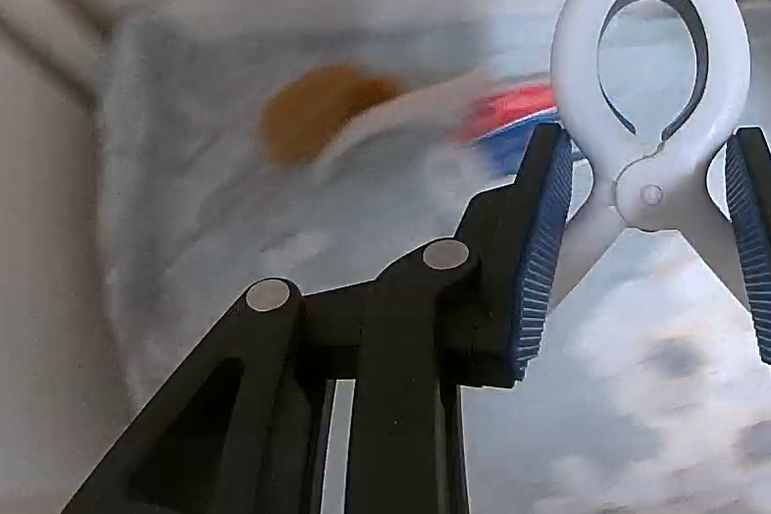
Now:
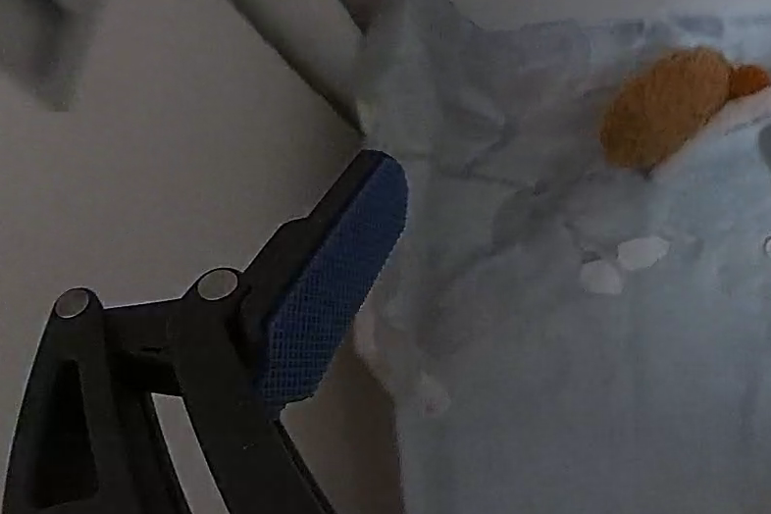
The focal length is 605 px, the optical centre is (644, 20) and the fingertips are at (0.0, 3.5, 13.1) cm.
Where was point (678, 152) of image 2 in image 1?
[322, 155]
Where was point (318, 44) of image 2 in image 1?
[65, 56]
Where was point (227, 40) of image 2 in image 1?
out of view
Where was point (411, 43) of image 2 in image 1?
[134, 57]
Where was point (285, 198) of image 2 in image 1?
[47, 188]
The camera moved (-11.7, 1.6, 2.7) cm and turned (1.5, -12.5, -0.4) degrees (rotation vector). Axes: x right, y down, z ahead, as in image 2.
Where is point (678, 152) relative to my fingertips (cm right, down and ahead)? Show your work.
Match in image 1: (322, 155)
Lens distortion: too large to triangulate
Depth by eye ≈ 28.4 cm
Right of the camera = (x − centre x) × depth ÷ focal length = (678 − 644) × 28.4 ÷ 605 = 1.6 cm
Down from the camera = (y − centre y) × depth ÷ focal length = (152 − 20) × 28.4 ÷ 605 = 6.2 cm
Offset = (right, down, depth) − fingertips = (1.6, 6.2, 28.4) − (0.0, 3.5, 13.1) = (1.6, 2.7, 15.3) cm
Would the fingertips close on that exact spot? no
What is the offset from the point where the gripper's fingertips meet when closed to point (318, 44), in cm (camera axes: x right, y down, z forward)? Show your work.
Match in image 1: (65, 56)
Lens distortion: too large to triangulate
Depth by eye ≈ 26.6 cm
Right of the camera ≈ -16.0 cm
Down from the camera ≈ 1.2 cm
Offset = (right, down, depth) − fingertips = (-16.0, 1.2, 26.6) − (0.0, 3.5, 13.1) = (-16.0, -2.3, 13.5) cm
Would the fingertips close on that exact spot? no
